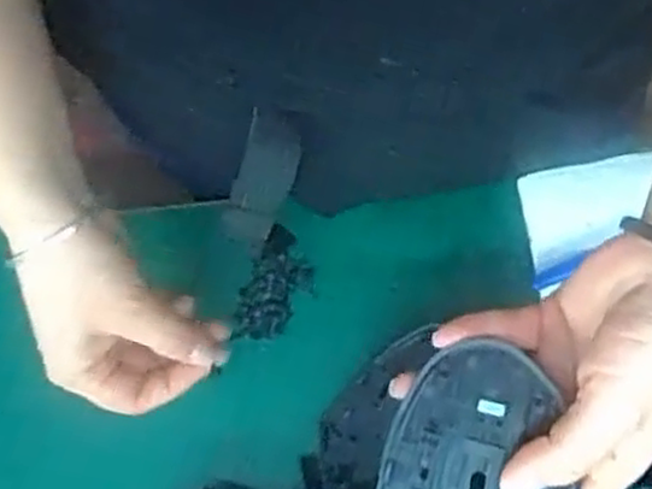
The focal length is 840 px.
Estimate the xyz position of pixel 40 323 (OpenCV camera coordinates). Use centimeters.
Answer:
(-13.7, 3.6, 43.0)

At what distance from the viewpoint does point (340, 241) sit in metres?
0.516

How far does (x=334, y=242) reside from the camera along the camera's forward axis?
516 mm

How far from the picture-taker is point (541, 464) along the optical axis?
0.310 meters

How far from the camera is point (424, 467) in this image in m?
0.346

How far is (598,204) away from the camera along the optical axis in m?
0.493

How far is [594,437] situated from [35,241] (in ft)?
0.864

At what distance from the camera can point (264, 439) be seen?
0.489 meters

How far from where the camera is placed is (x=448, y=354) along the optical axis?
0.347 metres

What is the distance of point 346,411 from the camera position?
1.578 feet

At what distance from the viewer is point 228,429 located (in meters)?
0.498

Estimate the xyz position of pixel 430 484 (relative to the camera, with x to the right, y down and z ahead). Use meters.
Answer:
(0.043, 0.092, 0.345)

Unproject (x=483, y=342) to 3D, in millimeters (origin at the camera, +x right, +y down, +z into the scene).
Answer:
(66, 38, 346)
